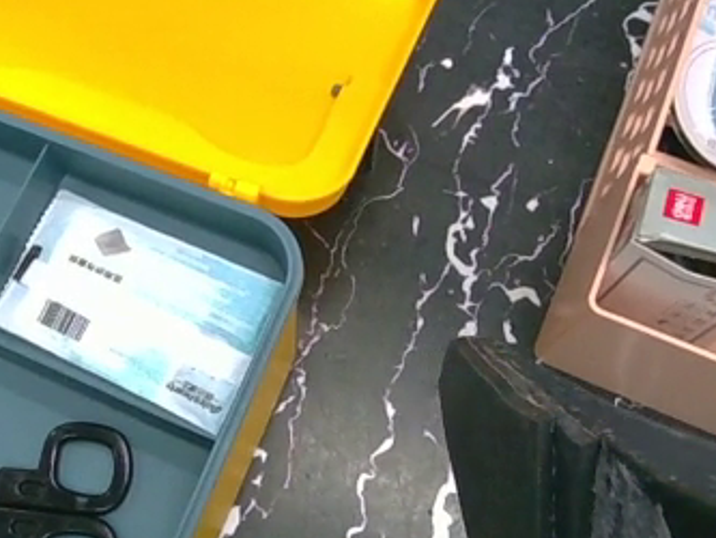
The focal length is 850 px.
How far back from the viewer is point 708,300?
1.072 ft

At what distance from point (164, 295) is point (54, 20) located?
155 mm

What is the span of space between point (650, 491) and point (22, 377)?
0.26m

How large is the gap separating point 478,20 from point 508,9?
0.71 inches

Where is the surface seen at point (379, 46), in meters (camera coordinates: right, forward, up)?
(0.009, 0.380, 0.099)

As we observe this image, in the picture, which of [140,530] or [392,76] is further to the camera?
[392,76]

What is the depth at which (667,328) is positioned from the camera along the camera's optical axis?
14.23 inches

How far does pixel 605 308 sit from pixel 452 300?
79 millimetres

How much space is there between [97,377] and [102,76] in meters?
0.14

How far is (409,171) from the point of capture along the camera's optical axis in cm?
44.3

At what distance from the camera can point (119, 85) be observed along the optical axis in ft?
1.15

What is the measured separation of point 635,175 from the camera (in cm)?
35.0

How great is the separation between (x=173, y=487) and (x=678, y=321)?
206mm

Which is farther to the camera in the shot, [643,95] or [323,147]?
[643,95]

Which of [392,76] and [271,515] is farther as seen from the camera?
[271,515]

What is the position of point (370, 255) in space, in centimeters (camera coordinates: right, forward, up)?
(0.5, 42.8, 0.7)

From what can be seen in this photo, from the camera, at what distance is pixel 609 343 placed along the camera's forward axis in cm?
35.6

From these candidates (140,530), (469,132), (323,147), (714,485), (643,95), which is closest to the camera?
(714,485)

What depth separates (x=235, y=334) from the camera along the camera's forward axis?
0.29 metres

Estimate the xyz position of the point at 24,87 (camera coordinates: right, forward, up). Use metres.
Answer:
(-0.136, 0.330, 0.075)

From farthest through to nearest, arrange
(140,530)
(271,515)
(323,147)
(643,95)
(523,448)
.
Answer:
(643,95), (271,515), (323,147), (140,530), (523,448)

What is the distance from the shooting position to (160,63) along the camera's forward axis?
1.183 feet

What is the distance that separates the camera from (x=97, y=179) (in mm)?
310
